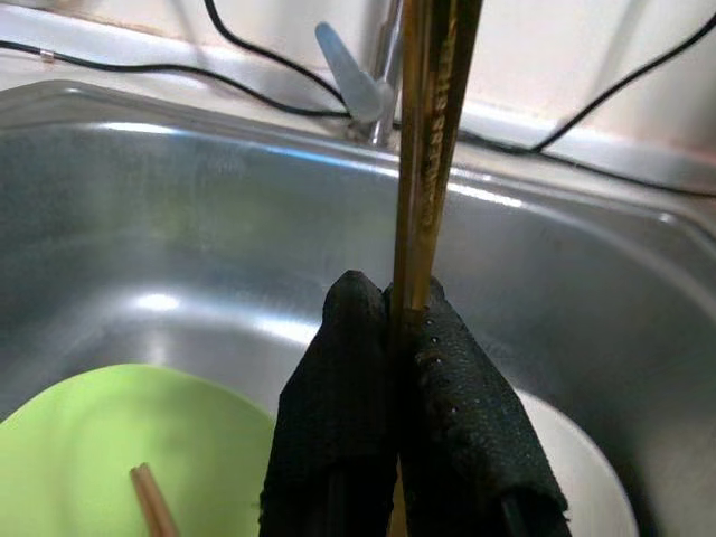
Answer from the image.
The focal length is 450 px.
| the wooden stick at column 151, row 505 depth from viewpoint (millimeters) | 249 |
| pixel column 657, row 111 depth from viewpoint (millimeters) | 386 |
| pixel column 22, row 486 depth from viewpoint (millimeters) | 247 |
| pixel column 508, row 149 depth from viewpoint (millimeters) | 394 |
| pixel column 639, row 267 depth from viewpoint (millimeters) | 295 |
